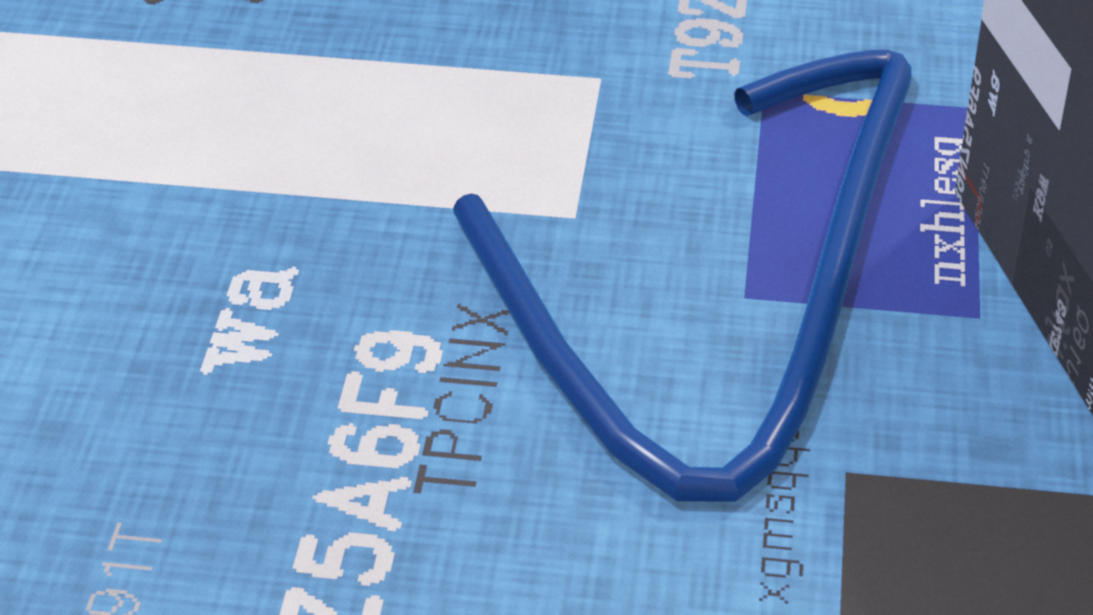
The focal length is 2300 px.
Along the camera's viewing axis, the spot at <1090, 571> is 15 inches out.
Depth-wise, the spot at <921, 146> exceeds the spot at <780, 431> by 3 inches.
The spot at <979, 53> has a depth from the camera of 17 inches.
